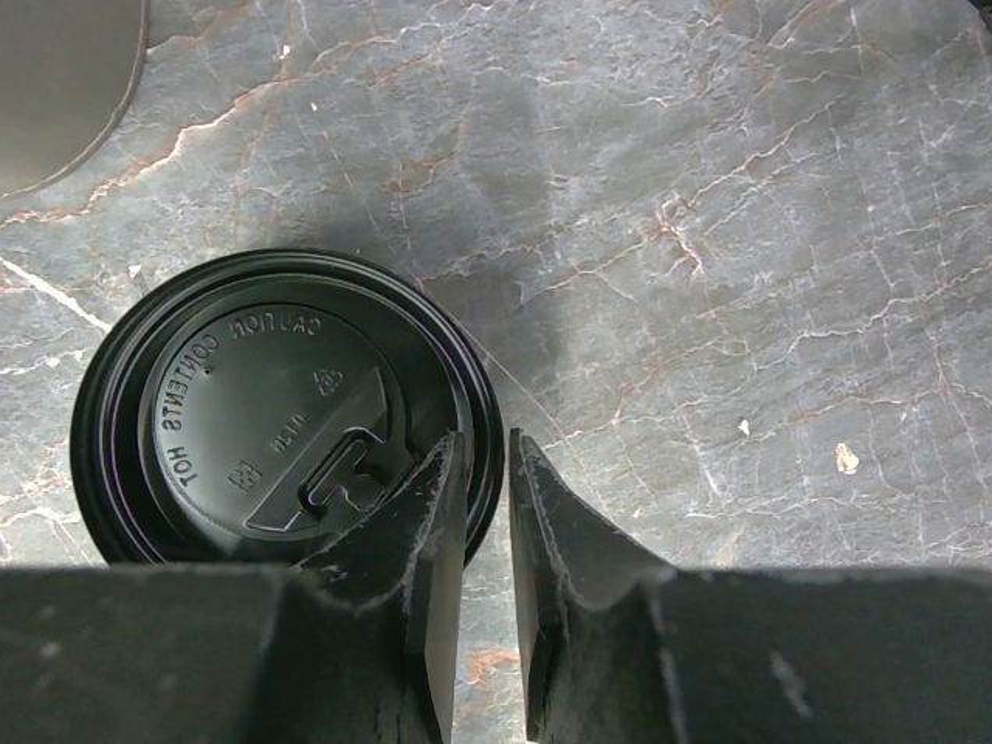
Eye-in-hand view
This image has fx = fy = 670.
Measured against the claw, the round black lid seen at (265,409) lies left.
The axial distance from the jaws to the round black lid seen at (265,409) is 1.1 centimetres.
